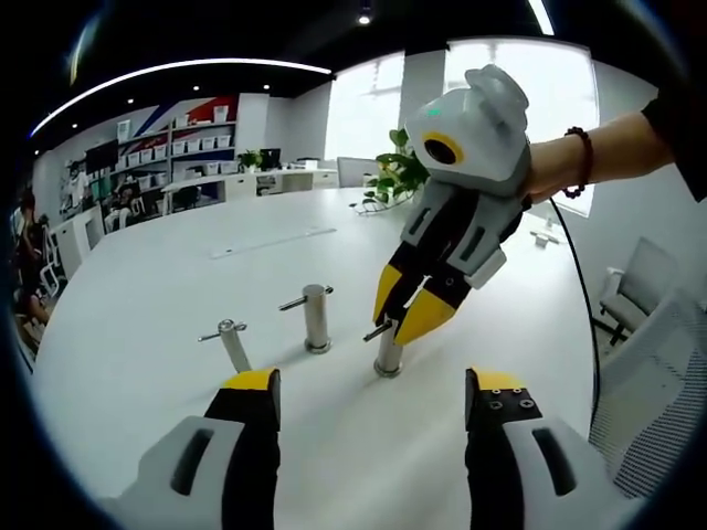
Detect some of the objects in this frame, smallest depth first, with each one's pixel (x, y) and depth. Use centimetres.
- green potted plant: [401, 175], 75.4 cm
- gray mesh chair: [351, 171], 163.3 cm
- green potted plant: [251, 160], 279.5 cm
- black computer monitor: [270, 157], 322.0 cm
- white storage bin: [221, 112], 351.0 cm
- white storage bin: [211, 168], 386.0 cm
- white storage bin: [225, 167], 405.8 cm

